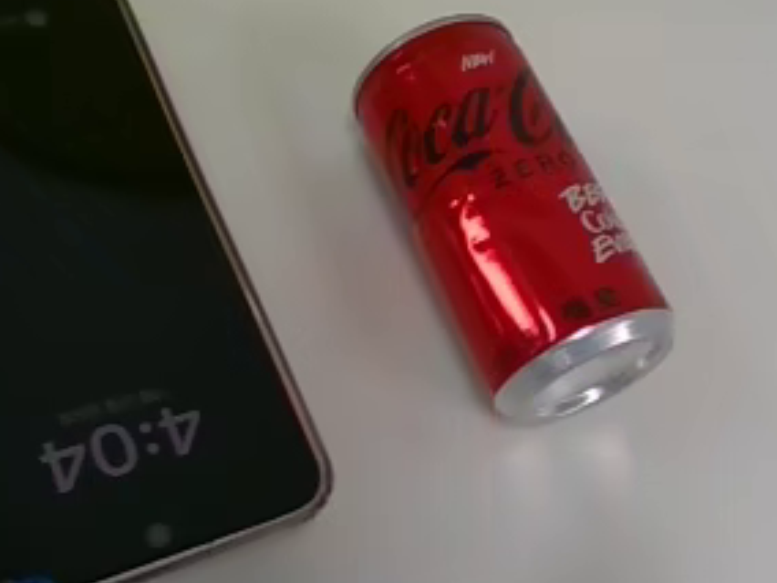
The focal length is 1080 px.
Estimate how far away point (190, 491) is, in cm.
22.2
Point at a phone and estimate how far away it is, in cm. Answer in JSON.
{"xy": [50, 275], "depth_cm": 23.8}
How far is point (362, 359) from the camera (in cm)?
29.5
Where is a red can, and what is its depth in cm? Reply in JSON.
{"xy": [512, 214], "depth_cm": 27.2}
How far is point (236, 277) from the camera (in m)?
0.252
